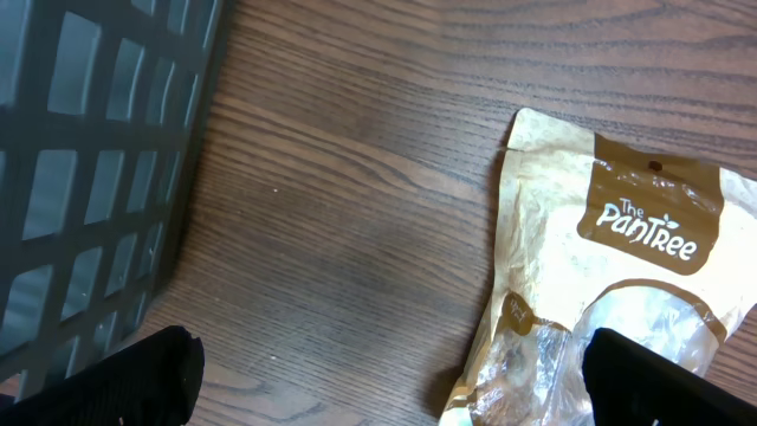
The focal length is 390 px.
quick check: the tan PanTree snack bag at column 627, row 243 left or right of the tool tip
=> right
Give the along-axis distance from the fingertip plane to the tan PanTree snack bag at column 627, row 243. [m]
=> 0.098 metres
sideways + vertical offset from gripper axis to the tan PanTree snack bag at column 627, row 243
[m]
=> right: 0.127 metres, down: 0.027 metres
